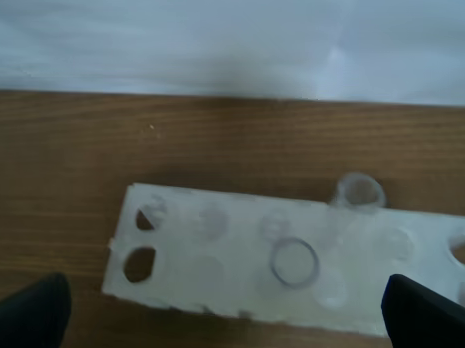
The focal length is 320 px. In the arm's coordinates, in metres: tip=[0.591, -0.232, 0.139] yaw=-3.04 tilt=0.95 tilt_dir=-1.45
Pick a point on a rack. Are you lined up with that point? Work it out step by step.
Rack: pixel (231, 282)
Where the gripper would land if lowered vertically: (227, 311)
Offset right in the picture ≈ 0.001 m
Offset up in the picture ≈ 0.013 m
Picture right, in the arm's axes = (cos(yaw), sin(yaw)) = (cos(-3.04), sin(-3.04)) = (-0.995, -0.101)
Picture up, in the arm's axes = (-sin(yaw), cos(yaw)) = (0.101, -0.995)
Move = offset right × picture right + offset up × picture up = 0.001 × (-0.995, -0.101) + 0.013 × (0.101, -0.995) = (0.000, -0.013) m
Goal = tip + move = (0.591, -0.232) + (0.000, -0.013) = (0.591, -0.245) m
Length of the move = √(0.000² + (-0.013)²) = 0.013 m
Lined up (within 0.02 m)? 0.013 < 0.02, so yes
